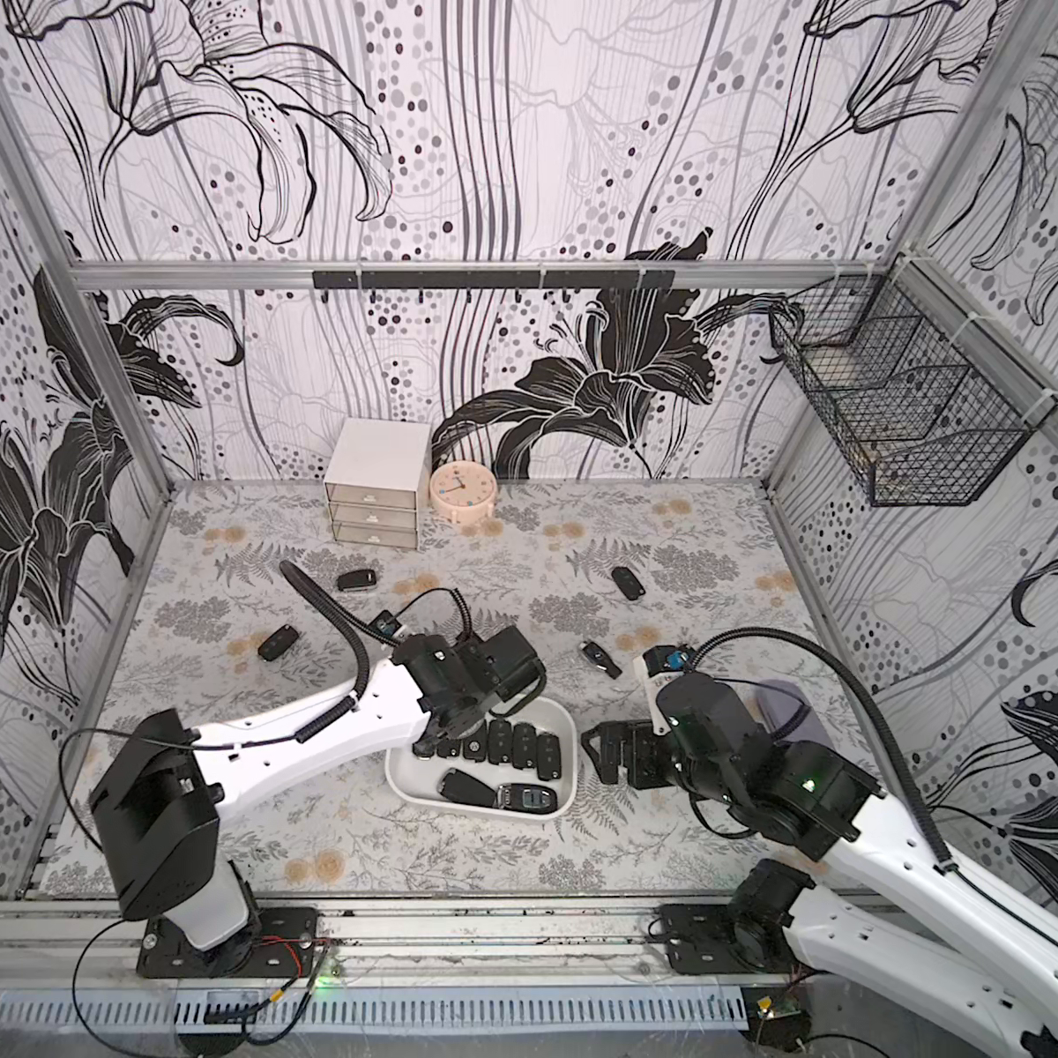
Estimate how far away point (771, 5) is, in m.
0.719
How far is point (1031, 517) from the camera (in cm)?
74.3
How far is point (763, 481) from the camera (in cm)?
126.3
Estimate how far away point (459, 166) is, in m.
0.844
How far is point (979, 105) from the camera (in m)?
0.775
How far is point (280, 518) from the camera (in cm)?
118.0
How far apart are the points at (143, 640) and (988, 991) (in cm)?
105.7
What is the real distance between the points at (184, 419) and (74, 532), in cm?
28.3
